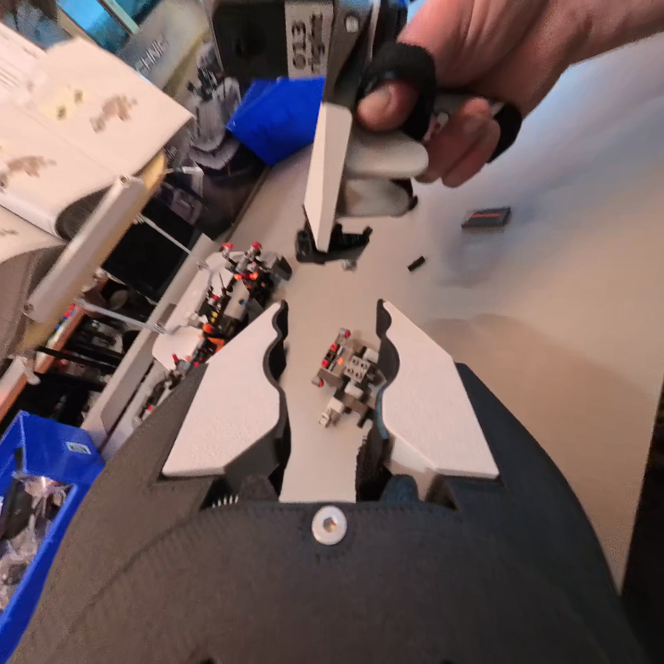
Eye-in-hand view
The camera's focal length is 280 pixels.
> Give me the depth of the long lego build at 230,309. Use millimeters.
318 millimeters
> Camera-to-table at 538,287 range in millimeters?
181 millimeters
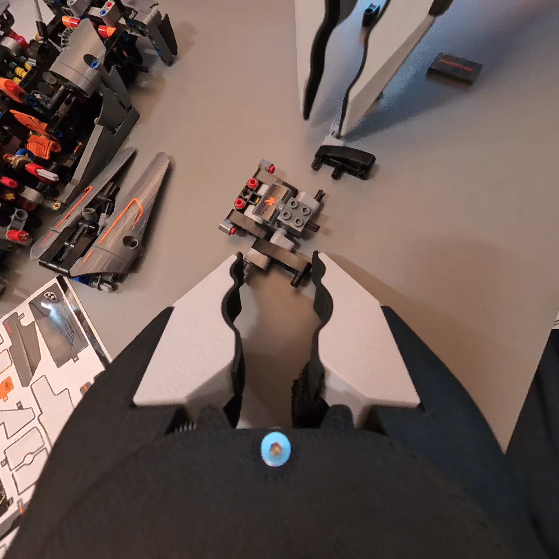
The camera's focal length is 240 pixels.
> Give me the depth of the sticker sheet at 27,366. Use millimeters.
160 millimeters
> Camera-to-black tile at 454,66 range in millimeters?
174 millimeters
